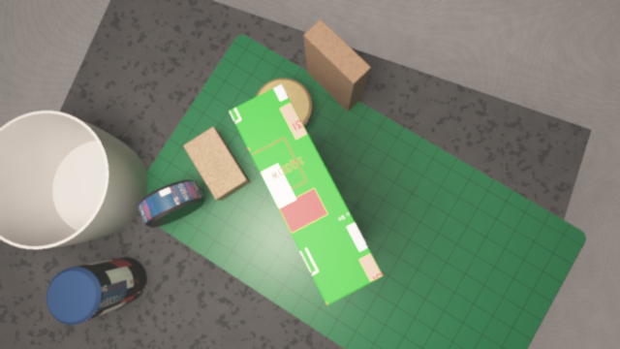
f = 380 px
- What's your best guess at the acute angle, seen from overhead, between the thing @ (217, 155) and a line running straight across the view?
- About 57°
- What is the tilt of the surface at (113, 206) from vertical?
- About 2°
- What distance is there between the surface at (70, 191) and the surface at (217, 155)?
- About 0.240 m
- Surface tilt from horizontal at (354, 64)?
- About 0°
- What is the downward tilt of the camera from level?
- About 83°
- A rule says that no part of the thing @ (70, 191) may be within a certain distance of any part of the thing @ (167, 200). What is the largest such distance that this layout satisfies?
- About 0.013 m
